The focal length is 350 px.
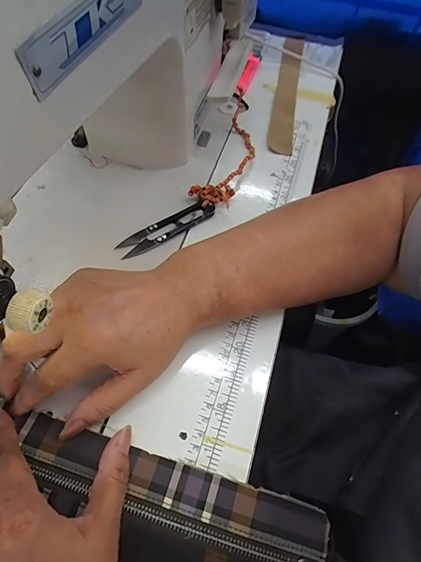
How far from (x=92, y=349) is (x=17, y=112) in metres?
0.13

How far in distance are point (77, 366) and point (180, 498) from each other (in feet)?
0.36

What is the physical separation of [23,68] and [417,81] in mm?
641

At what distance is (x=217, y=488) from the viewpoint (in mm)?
232

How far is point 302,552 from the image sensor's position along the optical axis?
0.23m

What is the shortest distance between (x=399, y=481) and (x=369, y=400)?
0.674 feet

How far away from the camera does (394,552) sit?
0.22 metres

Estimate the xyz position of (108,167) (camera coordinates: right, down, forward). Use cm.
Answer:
(-10.9, -12.2, 38.2)

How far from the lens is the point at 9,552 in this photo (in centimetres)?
17.5

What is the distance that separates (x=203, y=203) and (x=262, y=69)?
10.20 inches

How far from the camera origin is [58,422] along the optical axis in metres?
0.25

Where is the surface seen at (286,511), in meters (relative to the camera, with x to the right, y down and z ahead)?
(0.050, 0.151, 0.233)

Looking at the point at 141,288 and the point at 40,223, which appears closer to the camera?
the point at 141,288

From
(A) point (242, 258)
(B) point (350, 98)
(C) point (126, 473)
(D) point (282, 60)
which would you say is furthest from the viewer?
(B) point (350, 98)

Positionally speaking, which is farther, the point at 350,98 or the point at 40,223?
the point at 350,98

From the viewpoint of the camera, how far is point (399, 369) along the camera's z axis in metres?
0.48

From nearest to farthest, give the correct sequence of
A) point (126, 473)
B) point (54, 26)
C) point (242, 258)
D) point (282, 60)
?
1. point (54, 26)
2. point (126, 473)
3. point (242, 258)
4. point (282, 60)

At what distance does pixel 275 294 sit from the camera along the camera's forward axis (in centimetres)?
27.8

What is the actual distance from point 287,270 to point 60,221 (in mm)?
225

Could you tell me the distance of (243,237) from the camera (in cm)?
28.3

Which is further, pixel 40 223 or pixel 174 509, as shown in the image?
pixel 40 223

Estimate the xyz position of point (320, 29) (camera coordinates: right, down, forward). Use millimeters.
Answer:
(171, -390, 551)

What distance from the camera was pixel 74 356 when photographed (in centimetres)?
22.0
